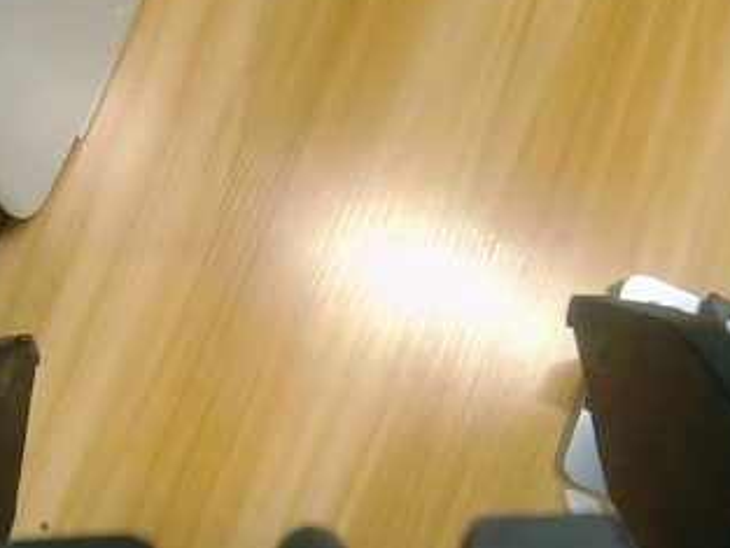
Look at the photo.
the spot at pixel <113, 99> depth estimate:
0.328m
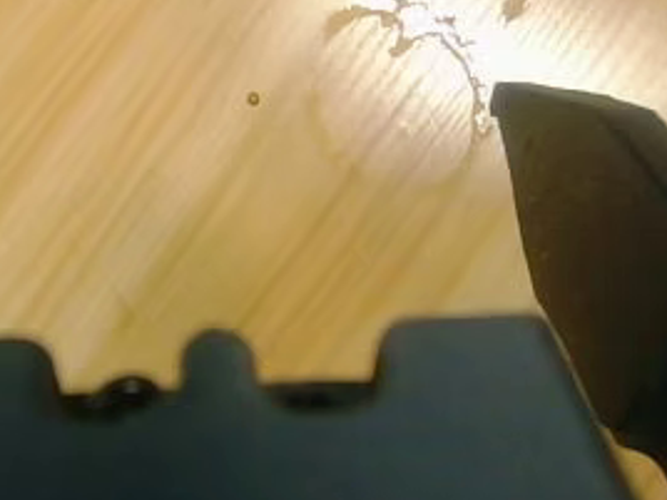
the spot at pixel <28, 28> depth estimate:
0.188m
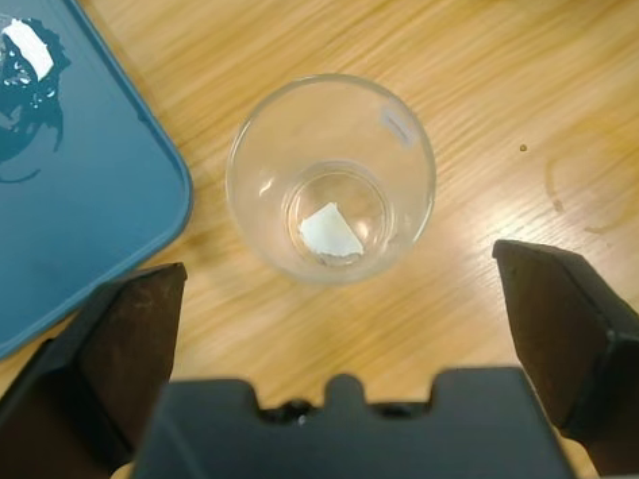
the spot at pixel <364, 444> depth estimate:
0.047m
